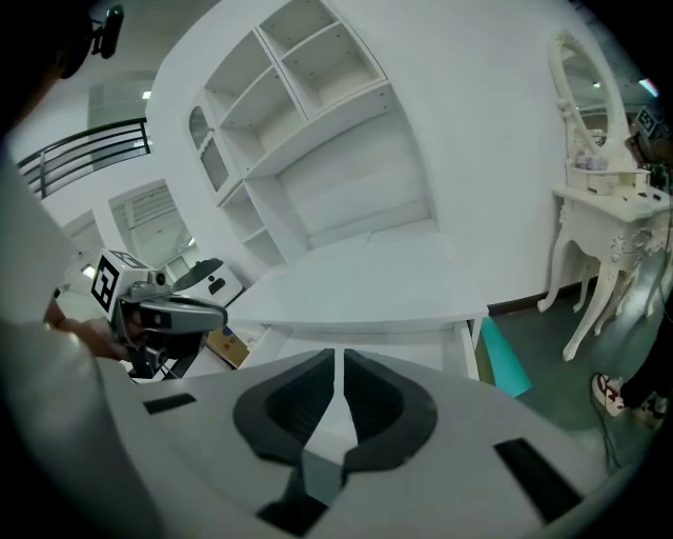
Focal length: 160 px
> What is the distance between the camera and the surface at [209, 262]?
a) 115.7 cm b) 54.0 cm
a
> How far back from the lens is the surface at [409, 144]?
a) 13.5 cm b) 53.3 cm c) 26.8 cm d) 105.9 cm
b
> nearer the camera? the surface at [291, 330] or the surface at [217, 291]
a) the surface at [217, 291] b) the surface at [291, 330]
b
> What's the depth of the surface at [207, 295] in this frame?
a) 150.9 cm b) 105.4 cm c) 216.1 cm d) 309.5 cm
b
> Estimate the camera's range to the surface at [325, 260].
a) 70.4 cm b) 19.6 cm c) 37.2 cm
a
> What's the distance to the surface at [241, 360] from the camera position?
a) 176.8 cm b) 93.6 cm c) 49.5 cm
b
